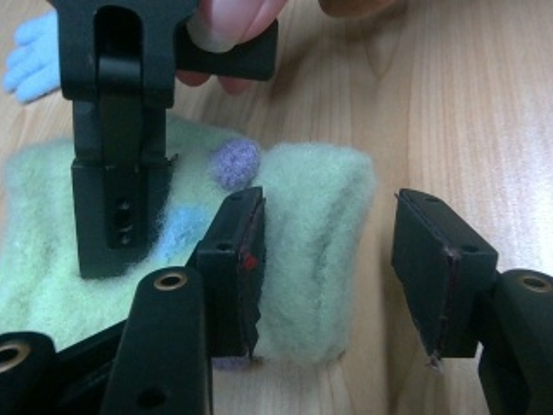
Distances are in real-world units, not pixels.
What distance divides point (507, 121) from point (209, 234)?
106 mm

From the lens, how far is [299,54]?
0.567 ft

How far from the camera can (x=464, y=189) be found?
0.116m

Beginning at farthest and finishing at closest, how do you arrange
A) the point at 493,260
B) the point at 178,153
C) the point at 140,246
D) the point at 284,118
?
the point at 284,118 → the point at 178,153 → the point at 140,246 → the point at 493,260

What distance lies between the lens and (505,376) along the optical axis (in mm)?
60

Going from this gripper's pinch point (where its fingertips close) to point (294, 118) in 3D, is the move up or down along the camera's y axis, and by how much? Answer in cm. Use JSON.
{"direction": "up", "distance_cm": 4.5}

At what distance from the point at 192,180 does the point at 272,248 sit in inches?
1.43

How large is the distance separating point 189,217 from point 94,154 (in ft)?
0.104

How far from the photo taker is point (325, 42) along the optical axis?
0.560 feet

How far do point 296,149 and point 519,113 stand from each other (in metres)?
0.076

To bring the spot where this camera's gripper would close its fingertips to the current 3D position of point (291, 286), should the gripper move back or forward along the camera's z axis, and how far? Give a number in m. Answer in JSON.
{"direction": "back", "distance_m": 0.023}

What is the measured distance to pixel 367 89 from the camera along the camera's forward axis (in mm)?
149

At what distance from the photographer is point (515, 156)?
0.375ft

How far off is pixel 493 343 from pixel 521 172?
7.0cm

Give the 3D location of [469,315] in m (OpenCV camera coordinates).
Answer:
(0.037, 0.021, 0.070)

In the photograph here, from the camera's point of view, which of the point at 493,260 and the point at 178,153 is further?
the point at 178,153

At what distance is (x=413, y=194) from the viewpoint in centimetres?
9.2

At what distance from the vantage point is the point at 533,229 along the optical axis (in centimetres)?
10.3

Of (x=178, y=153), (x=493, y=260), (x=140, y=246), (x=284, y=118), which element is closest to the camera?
(x=493, y=260)

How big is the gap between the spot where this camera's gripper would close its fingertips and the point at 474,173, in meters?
0.052

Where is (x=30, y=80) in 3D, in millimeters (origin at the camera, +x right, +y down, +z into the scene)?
(-157, -81, 246)

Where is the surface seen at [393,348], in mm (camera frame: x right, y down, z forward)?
(33, 40, 103)

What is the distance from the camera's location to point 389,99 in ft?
0.468

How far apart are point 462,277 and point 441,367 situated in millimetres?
43

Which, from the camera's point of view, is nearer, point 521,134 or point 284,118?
point 521,134

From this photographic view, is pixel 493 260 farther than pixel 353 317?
No

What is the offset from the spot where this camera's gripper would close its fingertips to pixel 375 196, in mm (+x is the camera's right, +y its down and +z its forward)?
(18, -11, 13)
